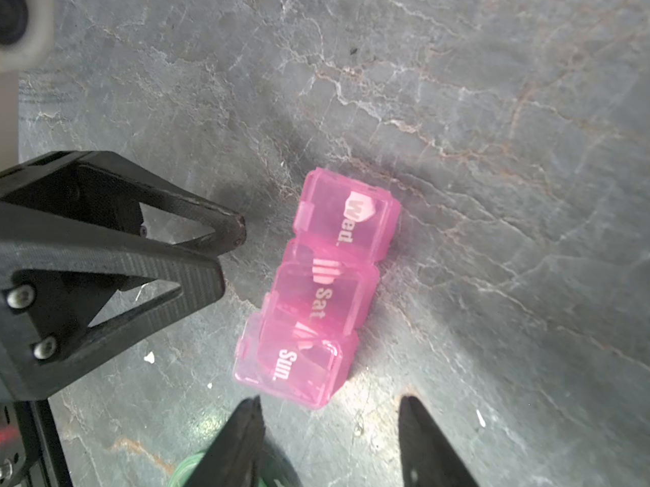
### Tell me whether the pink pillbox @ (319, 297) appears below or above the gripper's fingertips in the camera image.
above

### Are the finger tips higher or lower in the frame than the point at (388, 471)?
higher

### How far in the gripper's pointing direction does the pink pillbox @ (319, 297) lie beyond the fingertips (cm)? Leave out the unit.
4.9

